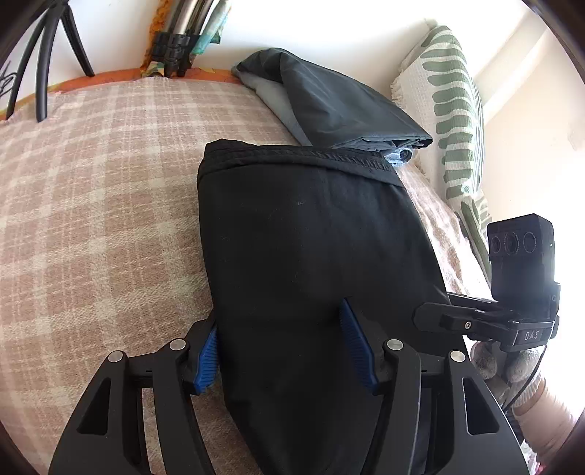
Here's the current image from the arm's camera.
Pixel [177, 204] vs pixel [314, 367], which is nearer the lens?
pixel [314, 367]
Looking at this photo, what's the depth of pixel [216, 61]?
288 mm
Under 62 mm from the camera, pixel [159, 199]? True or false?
false
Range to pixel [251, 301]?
101 mm
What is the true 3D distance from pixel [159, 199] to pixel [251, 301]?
95 mm
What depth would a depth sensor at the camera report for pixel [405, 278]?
138 mm
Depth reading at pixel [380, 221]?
148 mm
